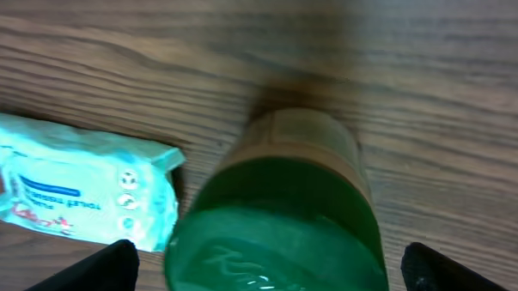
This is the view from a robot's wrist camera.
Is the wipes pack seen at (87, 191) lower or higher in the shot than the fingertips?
Higher.
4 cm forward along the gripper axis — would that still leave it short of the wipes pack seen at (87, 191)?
Yes.
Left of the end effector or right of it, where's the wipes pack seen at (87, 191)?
Left.
